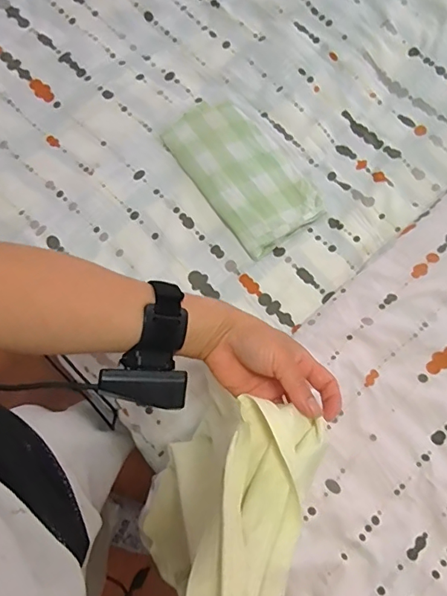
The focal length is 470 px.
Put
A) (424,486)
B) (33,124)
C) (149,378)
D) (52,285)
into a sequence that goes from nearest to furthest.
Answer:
(52,285) < (149,378) < (424,486) < (33,124)

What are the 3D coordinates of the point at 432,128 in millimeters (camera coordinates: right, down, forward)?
(340, -275, 760)

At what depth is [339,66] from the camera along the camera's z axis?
79.0 centimetres

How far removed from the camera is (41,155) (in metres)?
0.745

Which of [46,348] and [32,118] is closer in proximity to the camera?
[46,348]

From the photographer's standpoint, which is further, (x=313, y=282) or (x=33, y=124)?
(x=33, y=124)

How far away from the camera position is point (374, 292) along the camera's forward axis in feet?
2.048

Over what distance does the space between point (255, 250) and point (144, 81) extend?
13.96 inches

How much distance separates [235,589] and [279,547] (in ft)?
0.173

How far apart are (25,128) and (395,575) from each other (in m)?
0.829

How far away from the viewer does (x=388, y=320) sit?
0.613 metres

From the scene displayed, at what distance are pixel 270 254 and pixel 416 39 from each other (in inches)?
18.49

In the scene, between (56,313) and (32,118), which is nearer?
(56,313)

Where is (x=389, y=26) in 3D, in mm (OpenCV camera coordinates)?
(285, -465, 803)

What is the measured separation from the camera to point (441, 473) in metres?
0.587

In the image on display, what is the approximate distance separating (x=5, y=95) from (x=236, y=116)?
0.385 m

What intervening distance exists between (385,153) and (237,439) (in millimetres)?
583

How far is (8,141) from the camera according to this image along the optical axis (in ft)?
2.461

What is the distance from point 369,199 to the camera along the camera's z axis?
718 millimetres

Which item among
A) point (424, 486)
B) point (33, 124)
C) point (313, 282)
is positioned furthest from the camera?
point (33, 124)

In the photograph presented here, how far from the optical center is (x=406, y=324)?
611 millimetres

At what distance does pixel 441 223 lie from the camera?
0.642 m

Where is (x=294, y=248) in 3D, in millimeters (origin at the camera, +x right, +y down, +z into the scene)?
(106, -73, 699)
